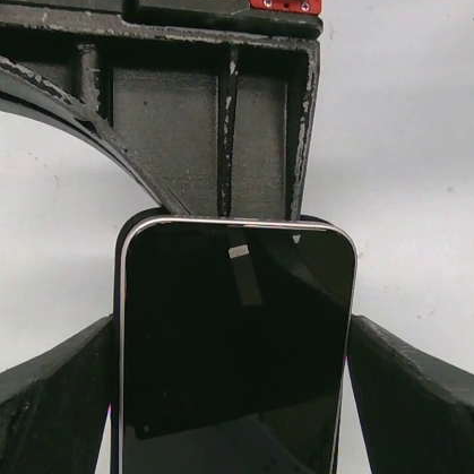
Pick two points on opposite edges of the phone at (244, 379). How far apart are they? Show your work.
True size ~ 6.9 cm
Edge pixels: (118, 373), (341, 384)
Apparent size = sqrt((341 - 118)**2 + (384 - 373)**2) = 223 px
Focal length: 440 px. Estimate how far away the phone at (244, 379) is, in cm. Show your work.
Depth = focal length * true size / apparent size = 440 * 6.9 / 223 = 13.6 cm
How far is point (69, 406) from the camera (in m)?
0.102
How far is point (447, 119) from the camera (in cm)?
26.9
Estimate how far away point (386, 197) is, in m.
0.273
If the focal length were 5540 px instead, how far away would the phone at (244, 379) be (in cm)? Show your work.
Depth = focal length * true size / apparent size = 5540 * 6.9 / 223 = 171.4 cm
